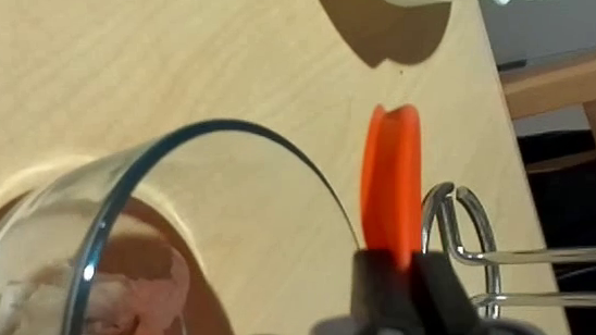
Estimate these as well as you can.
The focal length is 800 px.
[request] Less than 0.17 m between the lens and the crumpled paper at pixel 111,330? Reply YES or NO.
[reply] NO
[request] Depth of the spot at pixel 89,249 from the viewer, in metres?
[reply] 0.191 m
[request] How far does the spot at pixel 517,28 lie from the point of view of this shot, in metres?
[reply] 2.149 m
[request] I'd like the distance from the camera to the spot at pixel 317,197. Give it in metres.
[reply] 0.292 m
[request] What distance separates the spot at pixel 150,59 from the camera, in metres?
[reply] 0.323 m
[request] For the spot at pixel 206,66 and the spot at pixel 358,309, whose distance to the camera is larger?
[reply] The spot at pixel 206,66
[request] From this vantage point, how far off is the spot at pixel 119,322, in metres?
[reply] 0.233 m
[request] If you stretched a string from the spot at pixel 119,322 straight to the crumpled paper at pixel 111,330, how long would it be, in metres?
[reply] 0.004 m
